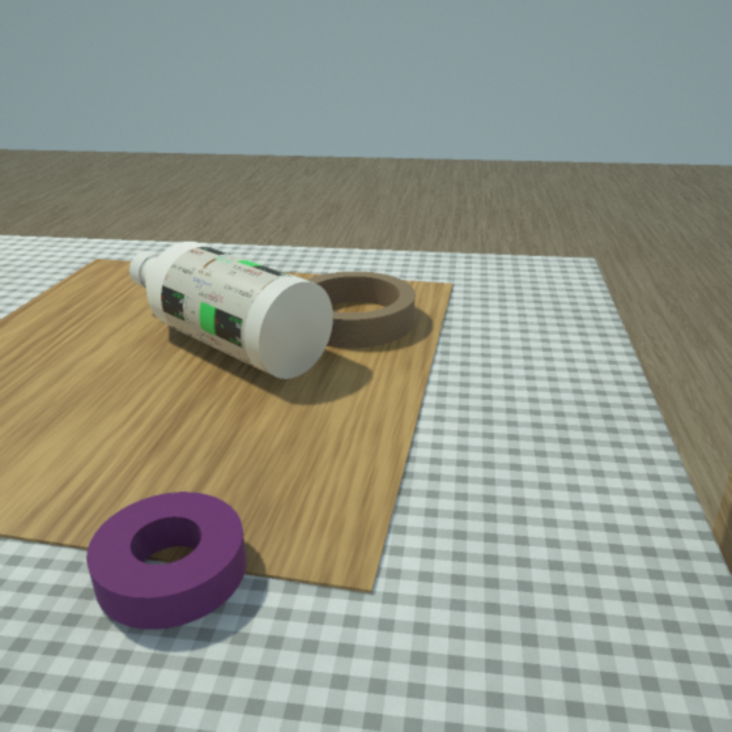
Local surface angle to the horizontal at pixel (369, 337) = 90 deg
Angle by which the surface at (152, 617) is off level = 90 deg
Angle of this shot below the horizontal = 29 deg
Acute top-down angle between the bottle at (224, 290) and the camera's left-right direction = 42 deg
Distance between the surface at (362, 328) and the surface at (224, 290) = 10.8 cm
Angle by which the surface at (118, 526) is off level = 0 deg
